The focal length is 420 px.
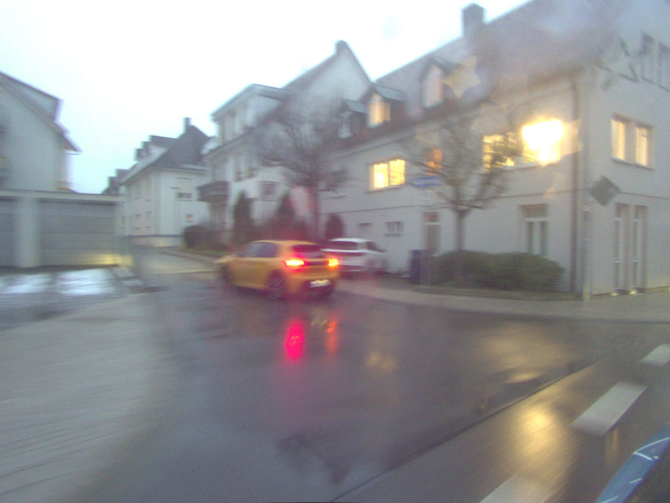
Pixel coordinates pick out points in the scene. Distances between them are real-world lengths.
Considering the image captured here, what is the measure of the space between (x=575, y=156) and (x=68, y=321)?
1369 centimetres

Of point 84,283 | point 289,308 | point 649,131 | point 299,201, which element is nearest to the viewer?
point 289,308

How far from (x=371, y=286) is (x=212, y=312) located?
19.1ft

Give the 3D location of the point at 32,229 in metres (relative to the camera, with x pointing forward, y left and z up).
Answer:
(13.48, 10.21, 0.71)

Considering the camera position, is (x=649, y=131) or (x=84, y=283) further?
(x=649, y=131)

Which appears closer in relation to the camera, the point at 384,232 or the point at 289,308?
the point at 289,308

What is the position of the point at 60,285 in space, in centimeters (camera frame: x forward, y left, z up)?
(1072, 731, -87)

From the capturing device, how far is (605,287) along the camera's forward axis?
12.7 meters

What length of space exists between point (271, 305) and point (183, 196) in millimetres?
33329

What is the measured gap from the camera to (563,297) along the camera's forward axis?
1188 centimetres

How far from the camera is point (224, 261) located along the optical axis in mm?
11862

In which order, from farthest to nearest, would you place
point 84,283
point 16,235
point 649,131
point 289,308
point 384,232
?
1. point 384,232
2. point 649,131
3. point 16,235
4. point 84,283
5. point 289,308

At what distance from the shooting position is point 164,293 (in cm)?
1086

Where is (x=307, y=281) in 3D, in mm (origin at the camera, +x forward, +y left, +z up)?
(9744, 655, -688)

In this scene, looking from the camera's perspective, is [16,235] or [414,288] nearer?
[414,288]

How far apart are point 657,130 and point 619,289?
537cm

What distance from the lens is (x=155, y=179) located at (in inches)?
1459

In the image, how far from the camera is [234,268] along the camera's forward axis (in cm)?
1142

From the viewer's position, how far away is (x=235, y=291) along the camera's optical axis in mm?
10946

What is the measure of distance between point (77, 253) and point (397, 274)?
12.0 metres

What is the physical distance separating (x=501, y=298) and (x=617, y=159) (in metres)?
5.78

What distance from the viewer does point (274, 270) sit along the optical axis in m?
10.1

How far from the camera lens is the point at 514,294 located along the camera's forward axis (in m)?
11.7
